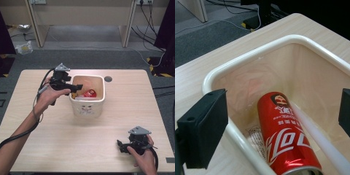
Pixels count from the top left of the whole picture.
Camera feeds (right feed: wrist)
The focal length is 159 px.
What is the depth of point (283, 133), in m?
0.185
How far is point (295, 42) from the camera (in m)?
0.221
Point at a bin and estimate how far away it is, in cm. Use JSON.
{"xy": [227, 71], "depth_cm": 16.9}
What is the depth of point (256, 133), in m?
0.268
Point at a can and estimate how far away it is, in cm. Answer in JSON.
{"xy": [285, 137], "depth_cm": 18.0}
